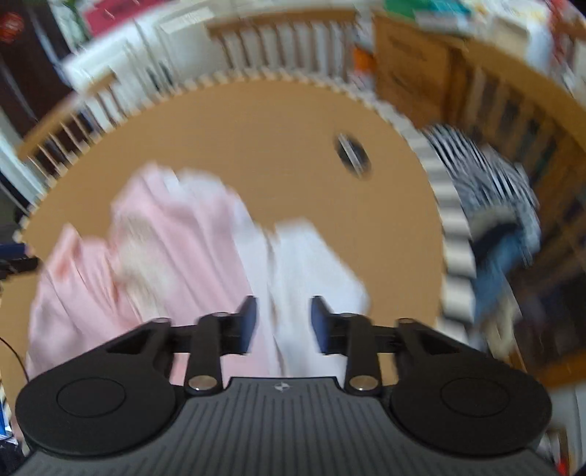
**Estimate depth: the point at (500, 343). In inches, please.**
13.7 inches

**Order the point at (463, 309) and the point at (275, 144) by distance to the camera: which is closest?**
the point at (463, 309)

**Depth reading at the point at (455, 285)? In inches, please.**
7.9 inches

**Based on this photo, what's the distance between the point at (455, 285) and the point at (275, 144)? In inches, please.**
11.2 inches

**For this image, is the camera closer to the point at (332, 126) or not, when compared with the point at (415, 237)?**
no

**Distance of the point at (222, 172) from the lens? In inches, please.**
13.9 inches

